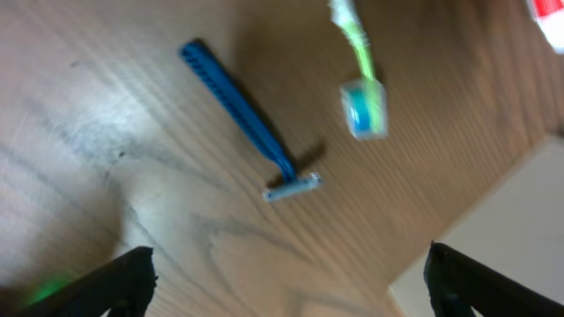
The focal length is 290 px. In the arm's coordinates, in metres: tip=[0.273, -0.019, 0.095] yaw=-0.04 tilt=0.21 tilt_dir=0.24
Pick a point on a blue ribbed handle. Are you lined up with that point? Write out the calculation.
Blue ribbed handle: at (198, 57)
Where the gripper would land: (250, 148)
Offset right in the image ≈ -0.027 m
Offset up in the image ≈ 0.058 m
Image right, in the arm's axes = (cos(yaw), sin(yaw)) = (cos(-0.04), sin(-0.04)) = (0.999, -0.040)
Image up, in the arm's axes = (-sin(yaw), cos(yaw)) = (0.040, 0.999)
Move = offset right × image right + offset up × image up = -0.027 × (0.999, -0.040) + 0.058 × (0.040, 0.999) = (-0.025, 0.059) m
Target = tip + move = (0.273, -0.019) + (-0.025, 0.059) = (0.248, 0.040) m
Length of the move = √((-0.025)² + 0.059²) = 0.064 m
Lined up (within 0.02 m)? 0.064 ≥ 0.02, so no
